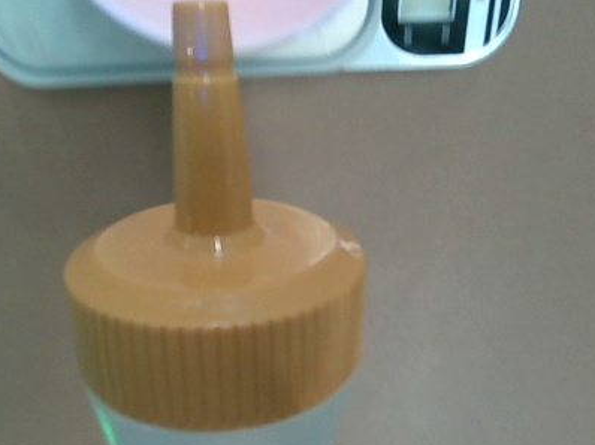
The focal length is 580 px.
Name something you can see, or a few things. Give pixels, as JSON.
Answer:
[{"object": "orange nozzle", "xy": [207, 112]}]

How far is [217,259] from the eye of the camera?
0.104 m

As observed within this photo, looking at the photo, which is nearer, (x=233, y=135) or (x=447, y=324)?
(x=233, y=135)

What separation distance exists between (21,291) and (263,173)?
0.150m

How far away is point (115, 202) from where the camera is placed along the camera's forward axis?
28.2 cm

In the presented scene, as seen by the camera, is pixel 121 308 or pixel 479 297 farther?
pixel 479 297

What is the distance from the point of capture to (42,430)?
358mm

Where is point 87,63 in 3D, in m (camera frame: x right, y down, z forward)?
(-0.078, -0.059, 0.216)

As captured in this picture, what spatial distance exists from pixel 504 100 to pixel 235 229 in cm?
19.1

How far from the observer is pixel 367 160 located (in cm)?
27.3

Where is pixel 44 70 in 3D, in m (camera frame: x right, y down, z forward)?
(-0.094, -0.056, 0.217)

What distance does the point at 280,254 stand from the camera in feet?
0.365

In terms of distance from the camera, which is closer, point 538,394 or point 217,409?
point 217,409

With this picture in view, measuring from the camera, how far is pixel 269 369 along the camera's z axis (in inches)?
3.71

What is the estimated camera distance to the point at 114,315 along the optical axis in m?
0.090

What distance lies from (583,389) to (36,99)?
1.107 ft

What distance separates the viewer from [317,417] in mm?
304

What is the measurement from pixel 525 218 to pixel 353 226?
0.085 metres
